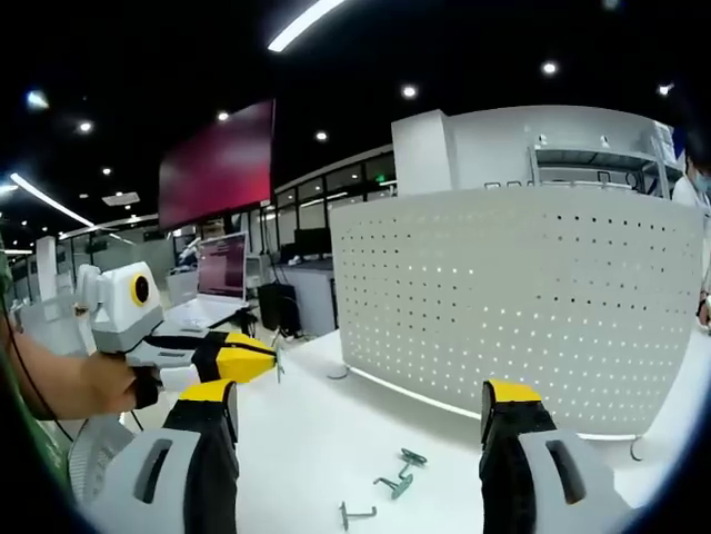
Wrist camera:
Taking depth into account, the mounting plate seen at (523, 299) and the white table seen at (311, 446) are thirty-eight centimetres apart.
From the viewpoint, the white table seen at (311, 446) is farther than the spot at (532, 344) by approximately five centimetres.
In camera coordinates, the mounting plate seen at (523, 299) has a depth of twenty-six centimetres.
